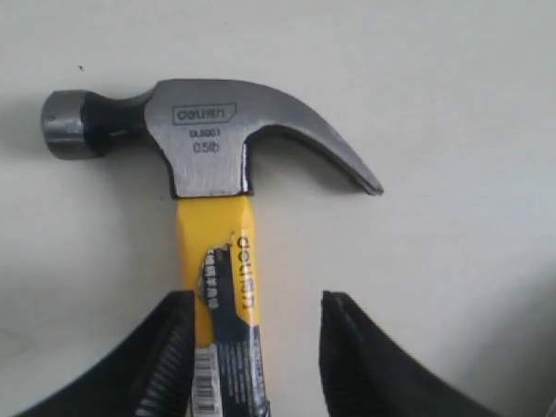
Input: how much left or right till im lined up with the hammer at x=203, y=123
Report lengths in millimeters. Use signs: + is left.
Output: 18
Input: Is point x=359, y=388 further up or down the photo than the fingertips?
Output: down
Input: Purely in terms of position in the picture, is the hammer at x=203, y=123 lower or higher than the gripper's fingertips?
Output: higher
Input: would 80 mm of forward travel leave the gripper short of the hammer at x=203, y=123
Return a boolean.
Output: false
